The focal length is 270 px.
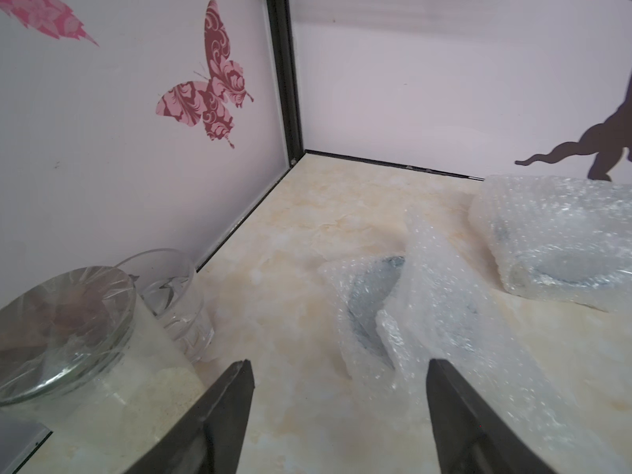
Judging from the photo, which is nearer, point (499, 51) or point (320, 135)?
point (499, 51)

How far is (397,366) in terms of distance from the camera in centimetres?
16.5

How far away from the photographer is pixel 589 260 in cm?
23.7

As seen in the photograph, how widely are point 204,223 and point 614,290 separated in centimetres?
52.1

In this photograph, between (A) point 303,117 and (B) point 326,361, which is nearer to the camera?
(B) point 326,361

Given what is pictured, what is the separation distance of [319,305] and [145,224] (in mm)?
240

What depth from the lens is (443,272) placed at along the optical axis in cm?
21.2

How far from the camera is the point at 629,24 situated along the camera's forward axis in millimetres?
330

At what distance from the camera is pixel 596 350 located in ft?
0.795

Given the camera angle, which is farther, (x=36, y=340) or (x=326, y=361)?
(x=326, y=361)

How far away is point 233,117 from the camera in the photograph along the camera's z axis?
0.461m

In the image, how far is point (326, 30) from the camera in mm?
478

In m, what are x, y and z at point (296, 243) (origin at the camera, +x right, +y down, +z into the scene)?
(-0.027, 0.009, 0.387)

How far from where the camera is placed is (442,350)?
178 mm

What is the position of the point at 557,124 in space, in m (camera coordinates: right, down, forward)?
(0.419, -0.183, 0.424)

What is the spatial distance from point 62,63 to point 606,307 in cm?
58.6

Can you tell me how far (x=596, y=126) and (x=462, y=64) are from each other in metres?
0.243
